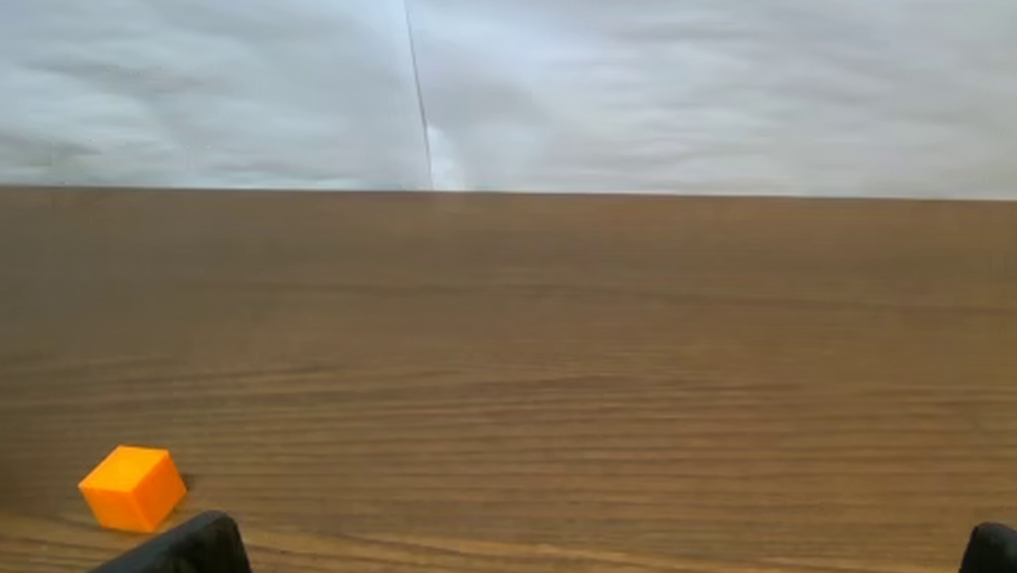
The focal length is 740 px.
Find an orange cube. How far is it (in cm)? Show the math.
Location: (133, 490)
Opposite edges: (101, 523), (169, 455)
Size in pixels = sqrt((169 - 101)**2 + (523 - 455)**2) = 96 px
Physical size ~ 4.3 cm
Distance from the camera = focal length * physical size / size in pixels = 740 * 4.3 / 96 = 33.1 cm
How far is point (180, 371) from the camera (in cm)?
42.8
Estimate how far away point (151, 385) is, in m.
0.419
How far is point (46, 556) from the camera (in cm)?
31.5
